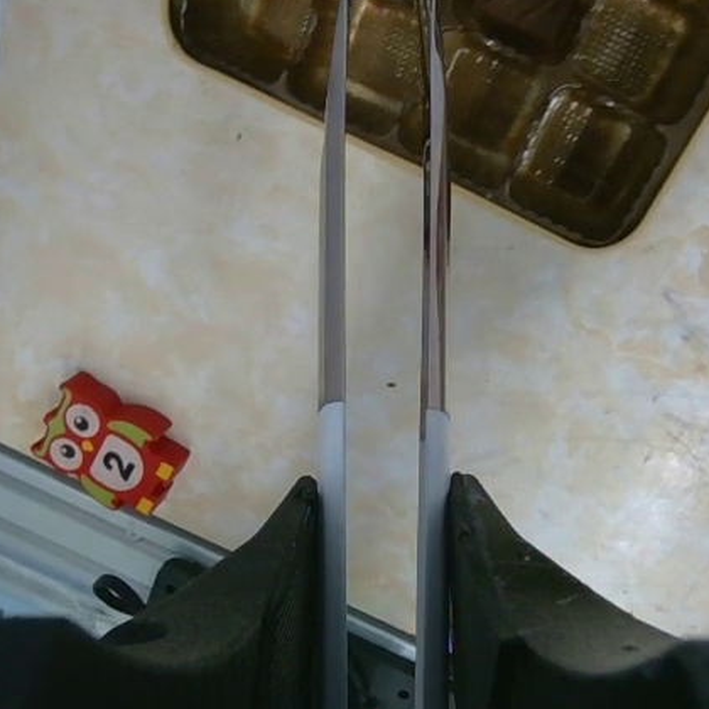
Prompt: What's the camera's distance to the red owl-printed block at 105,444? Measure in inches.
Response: 14.2 inches

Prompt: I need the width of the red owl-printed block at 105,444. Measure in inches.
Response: 2.7 inches

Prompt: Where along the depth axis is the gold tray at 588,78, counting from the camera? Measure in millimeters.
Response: 275 millimeters

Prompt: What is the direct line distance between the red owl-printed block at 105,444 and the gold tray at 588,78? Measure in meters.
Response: 0.273 meters

